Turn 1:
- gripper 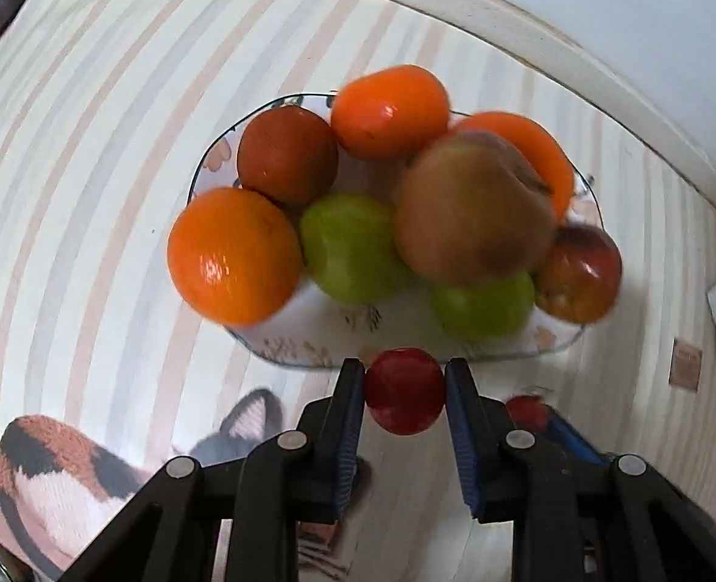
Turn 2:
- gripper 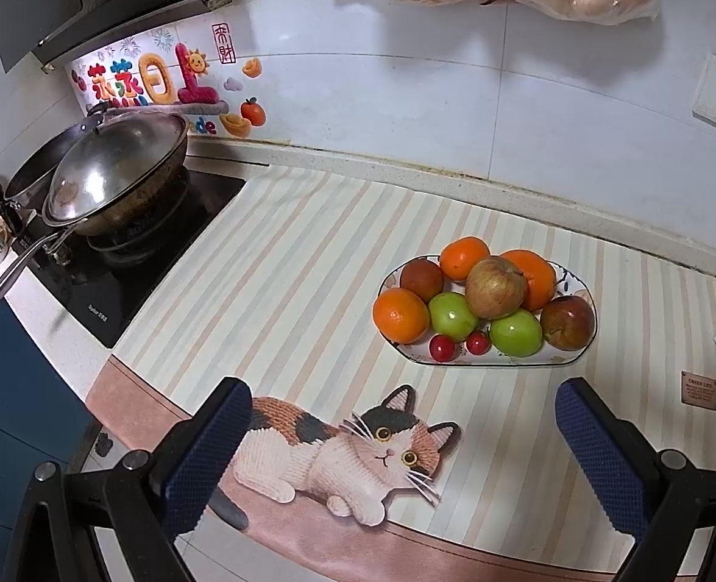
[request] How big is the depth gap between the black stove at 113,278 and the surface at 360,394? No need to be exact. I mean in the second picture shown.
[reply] By about 16 cm.
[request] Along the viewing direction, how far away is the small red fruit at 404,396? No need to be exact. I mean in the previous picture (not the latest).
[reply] The camera is 12 cm from the small red fruit at 404,396.
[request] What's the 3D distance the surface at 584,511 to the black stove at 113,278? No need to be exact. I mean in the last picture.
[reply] roughly 77 cm
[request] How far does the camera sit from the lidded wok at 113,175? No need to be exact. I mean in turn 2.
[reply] Roughly 47 cm from the viewpoint.
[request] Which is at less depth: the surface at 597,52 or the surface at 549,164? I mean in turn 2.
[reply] It looks like the surface at 597,52 is nearer.
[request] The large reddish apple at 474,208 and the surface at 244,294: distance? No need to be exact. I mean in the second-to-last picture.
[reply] Just about 10 cm.
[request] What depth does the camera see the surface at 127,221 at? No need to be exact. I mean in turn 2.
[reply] Roughly 52 cm.
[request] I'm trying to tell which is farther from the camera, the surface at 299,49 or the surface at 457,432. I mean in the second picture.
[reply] The surface at 299,49 is the farther one.
